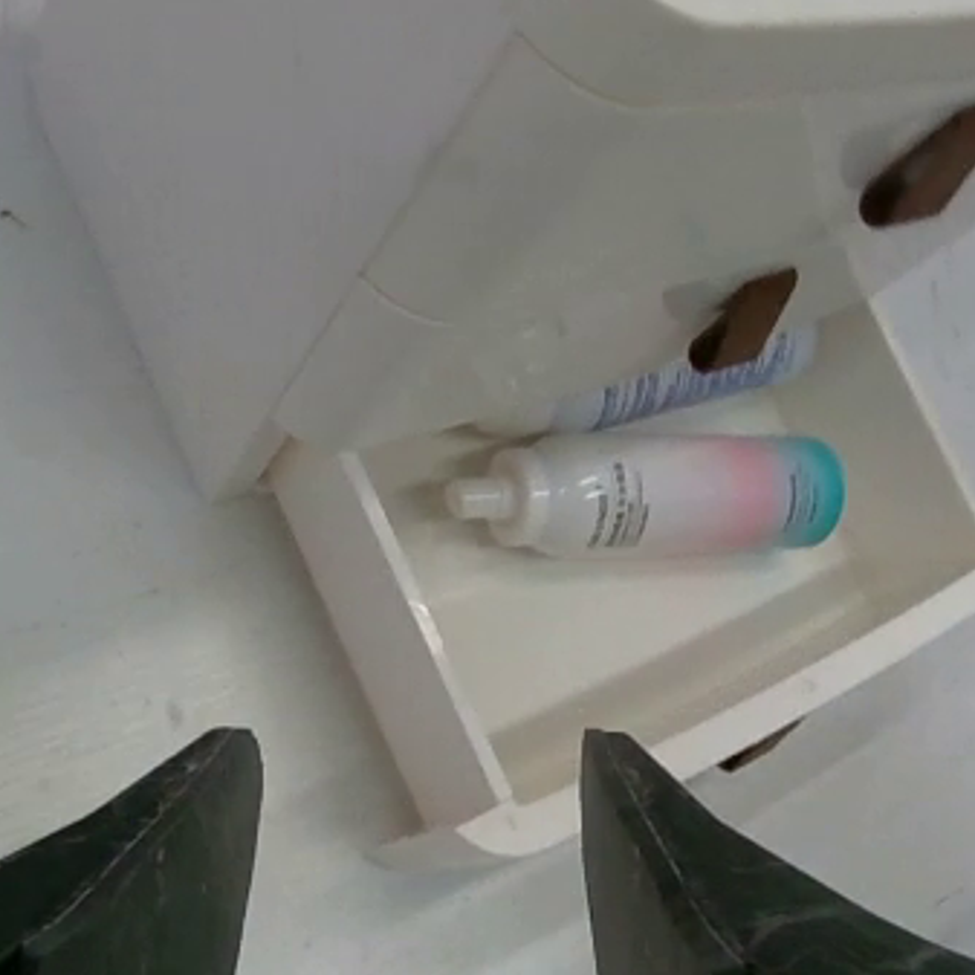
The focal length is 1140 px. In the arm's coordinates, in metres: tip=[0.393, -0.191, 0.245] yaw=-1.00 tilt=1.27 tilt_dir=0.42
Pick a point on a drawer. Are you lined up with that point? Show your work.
Drawer: at (493, 652)
Where the gripper would land if lowered vertically: (132, 914)
Gap right in the image: about 0.119 m
Gap up in the image: about 0.098 m
Image right, in the arm's axes = (cos(yaw), sin(yaw)) = (cos(-1.00), sin(-1.00)) = (0.540, -0.841)
Image up, in the arm's axes = (-sin(yaw), cos(yaw)) = (0.841, 0.540)
Move = gap right * image right + gap up * image up = 0.119 * (0.540, -0.841) + 0.098 * (0.841, 0.540) = (0.147, -0.047) m
Goal = tip + move = (0.393, -0.191) + (0.147, -0.047) = (0.540, -0.238) m
Length of the move = sqrt(0.147^2 + (-0.047)^2) = 0.154 m
Lined up (within 0.02 m)? 0.154 >= 0.02, so no
